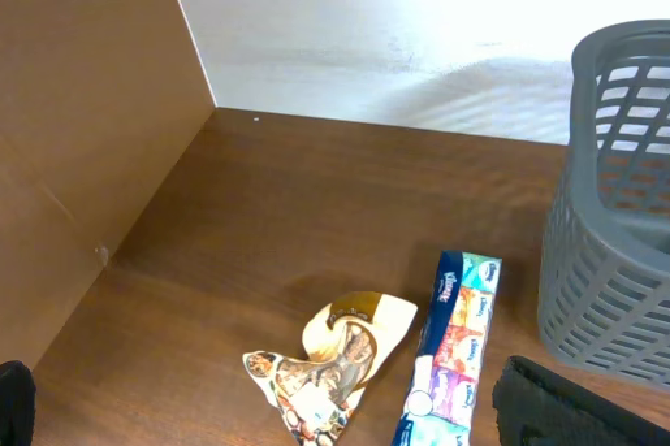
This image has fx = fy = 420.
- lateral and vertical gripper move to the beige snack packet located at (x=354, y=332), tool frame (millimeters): 85 right and 263 down
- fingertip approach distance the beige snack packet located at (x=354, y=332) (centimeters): 34.3
